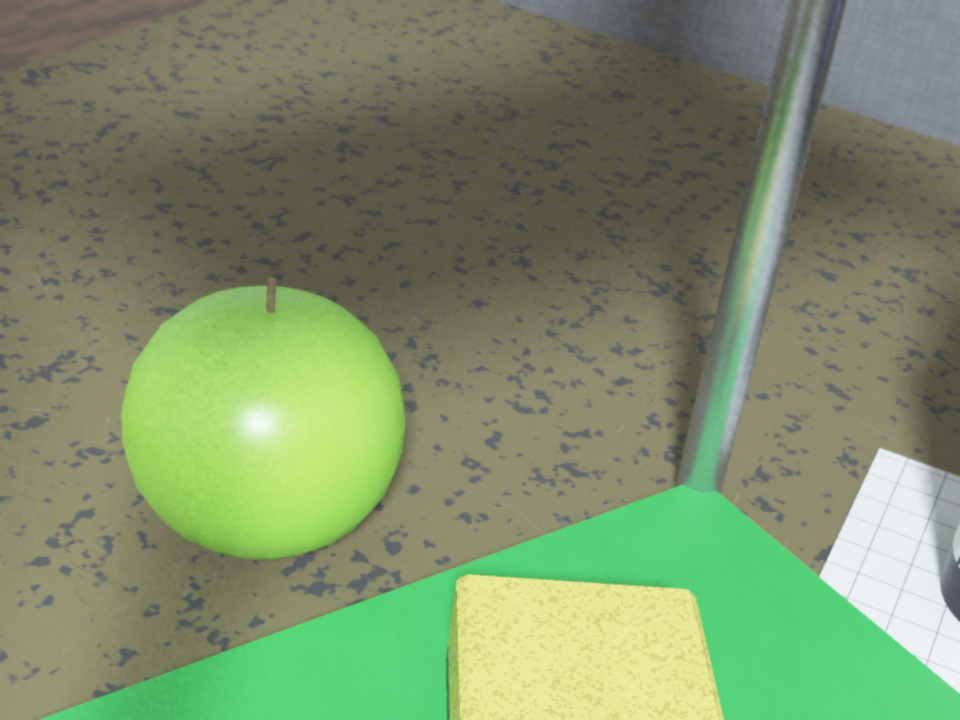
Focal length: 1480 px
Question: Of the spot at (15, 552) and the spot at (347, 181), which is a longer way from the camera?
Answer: spot at (347, 181)

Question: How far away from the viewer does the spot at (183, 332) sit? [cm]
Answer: 41.3

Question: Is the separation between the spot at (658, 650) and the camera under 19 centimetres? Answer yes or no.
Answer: no

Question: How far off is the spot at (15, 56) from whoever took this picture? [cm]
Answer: 249.7

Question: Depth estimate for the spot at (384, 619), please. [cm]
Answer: 41.6

